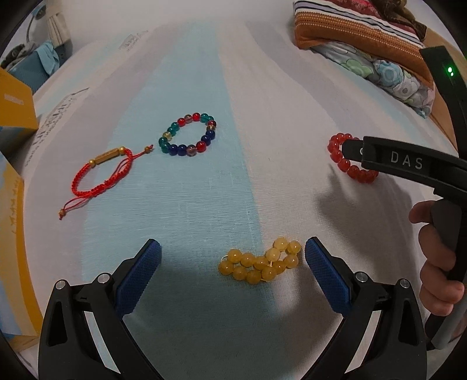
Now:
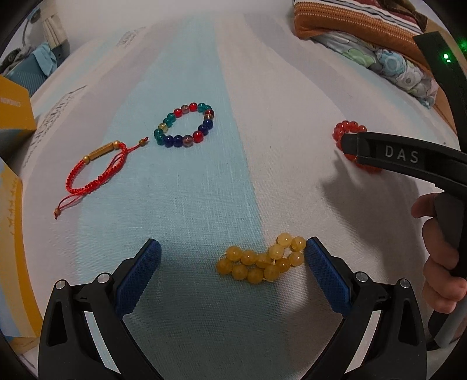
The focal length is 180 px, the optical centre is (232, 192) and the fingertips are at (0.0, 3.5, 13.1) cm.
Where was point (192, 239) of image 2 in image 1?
[194, 242]
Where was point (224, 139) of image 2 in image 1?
[225, 149]
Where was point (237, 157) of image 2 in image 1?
[238, 167]
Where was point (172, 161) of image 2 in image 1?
[176, 168]
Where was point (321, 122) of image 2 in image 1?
[316, 134]
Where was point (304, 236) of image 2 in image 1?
[299, 240]
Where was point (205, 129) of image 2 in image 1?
[207, 139]
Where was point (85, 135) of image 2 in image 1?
[90, 139]
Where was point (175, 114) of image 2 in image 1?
[179, 123]
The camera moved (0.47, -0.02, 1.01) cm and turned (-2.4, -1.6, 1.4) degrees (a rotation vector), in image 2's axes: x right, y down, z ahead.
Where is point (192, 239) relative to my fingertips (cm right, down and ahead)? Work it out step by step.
Same point in image 1: (194, 242)
Lens distortion: small
Corrected for the turn = (194, 242) rotated by (2.4, 1.6, -1.4) degrees = (201, 235)
Disparity in x = 201 - 192 = 9 px, too small to triangulate
Estimated depth ~ 11.5 cm
Right of the camera ~ -2.7 cm
Down from the camera ~ 3.2 cm
Offset = (right, down, depth) - fingertips = (-2.7, 3.2, 11.5) - (0.0, 3.5, 13.1) = (-2.7, -0.3, -1.6) cm
Between the fingers? maybe
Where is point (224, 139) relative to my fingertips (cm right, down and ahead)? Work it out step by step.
Same point in image 1: (225, 149)
Lens distortion: small
Corrected for the turn = (225, 149) rotated by (2.4, 1.6, -1.4) degrees = (229, 141)
Disparity in x = 229 - 224 = 5 px, too small to triangulate
Estimated depth ~ 15.9 cm
Right of the camera = (x - centre x) * depth / focal length = (224 - 232) * 15.9 / 180 = -0.7 cm
Down from the camera = (y - centre y) * depth / focal length = (139 - 192) * 15.9 / 180 = -4.7 cm
Offset = (right, down, depth) - fingertips = (-0.7, -4.7, 15.9) - (0.0, 3.5, 13.1) = (-0.7, -8.2, 2.8) cm
Between the fingers? no
